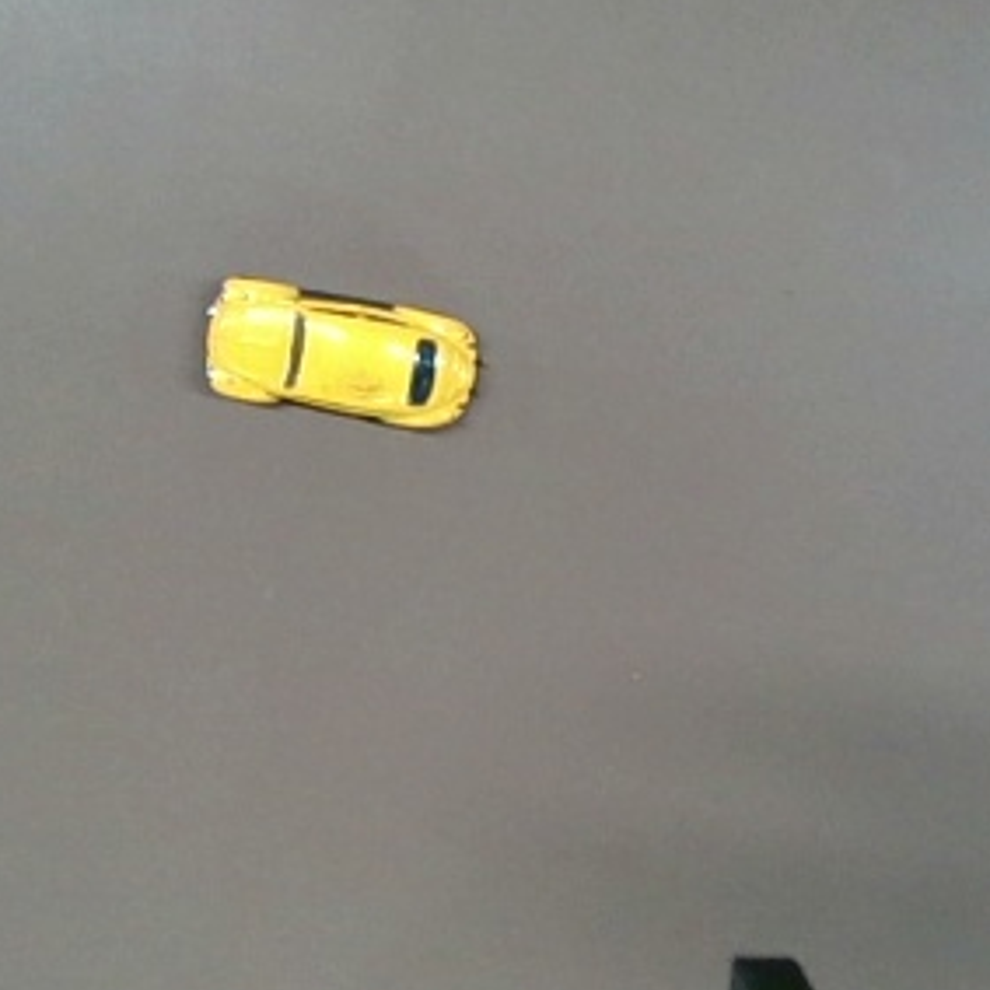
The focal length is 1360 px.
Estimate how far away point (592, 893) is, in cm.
58.9
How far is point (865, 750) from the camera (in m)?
0.576
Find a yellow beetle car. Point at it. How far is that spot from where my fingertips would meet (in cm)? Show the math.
Where the fingertips would meet: at (342, 984), depth ≈ 16.4 cm
Yellow beetle car: at (288, 344), depth ≈ 52.3 cm
Forward = object depth - fingertip depth = 52.3 - 16.4 = 35.9 cm
Right of the fingertips ≈ -4.4 cm
Down from the fingertips ≈ -11.6 cm
Distance = sqrt(forward^2 + right^2 + down^2) = sqrt(35.9^2 + (-4.4)^2 + (-11.6)^2) = 38.0 cm
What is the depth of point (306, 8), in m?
0.536
